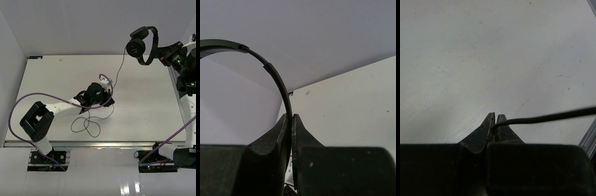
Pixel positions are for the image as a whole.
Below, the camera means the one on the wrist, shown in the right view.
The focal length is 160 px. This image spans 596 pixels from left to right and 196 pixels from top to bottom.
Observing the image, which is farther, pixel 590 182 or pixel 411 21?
pixel 411 21

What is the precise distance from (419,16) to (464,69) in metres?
0.095

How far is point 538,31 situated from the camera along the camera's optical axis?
1.066ft

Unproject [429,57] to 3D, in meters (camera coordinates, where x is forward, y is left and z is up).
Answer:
(0.229, 0.096, 0.058)

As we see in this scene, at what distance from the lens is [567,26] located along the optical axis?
36.7 cm

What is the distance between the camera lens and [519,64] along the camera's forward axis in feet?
0.967

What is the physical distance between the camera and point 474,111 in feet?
0.815

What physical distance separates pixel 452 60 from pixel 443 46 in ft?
0.076

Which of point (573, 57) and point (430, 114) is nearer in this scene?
point (430, 114)

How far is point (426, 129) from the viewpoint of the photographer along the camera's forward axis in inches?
8.53

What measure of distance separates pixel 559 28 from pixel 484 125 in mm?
331

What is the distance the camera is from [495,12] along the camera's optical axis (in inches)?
11.22

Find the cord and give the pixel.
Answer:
(559, 115)

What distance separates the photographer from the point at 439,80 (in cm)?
23.1

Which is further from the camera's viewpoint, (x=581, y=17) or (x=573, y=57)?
(x=581, y=17)

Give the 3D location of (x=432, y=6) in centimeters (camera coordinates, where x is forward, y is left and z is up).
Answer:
(23.9, 9.6, 13.5)

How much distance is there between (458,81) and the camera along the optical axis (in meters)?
0.242

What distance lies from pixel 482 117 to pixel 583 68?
0.278 meters
